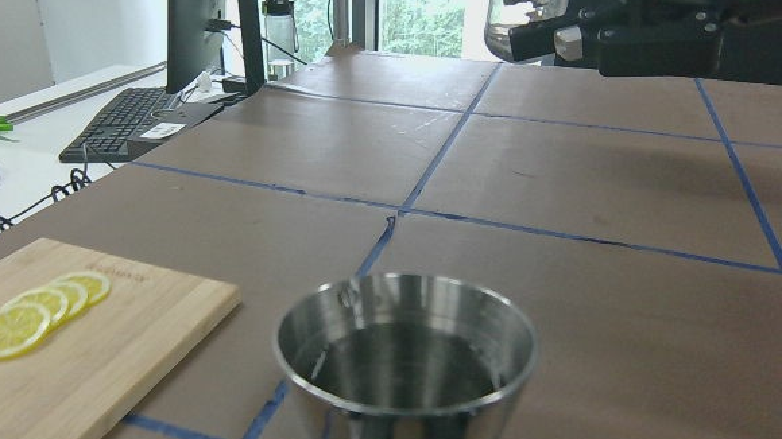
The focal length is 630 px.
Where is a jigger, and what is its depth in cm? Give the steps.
Location: (387, 435)
Edges: (291, 398), (517, 398)
Span in pixels = 517 - 291 = 226 px
Real span ≈ 6.6 cm
Depth = focal length * real span / span in pixels = 630 * 6.6 / 226 = 18.4 cm
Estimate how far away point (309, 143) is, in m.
0.950
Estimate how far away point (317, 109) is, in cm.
110.3
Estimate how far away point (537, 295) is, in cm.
58.7
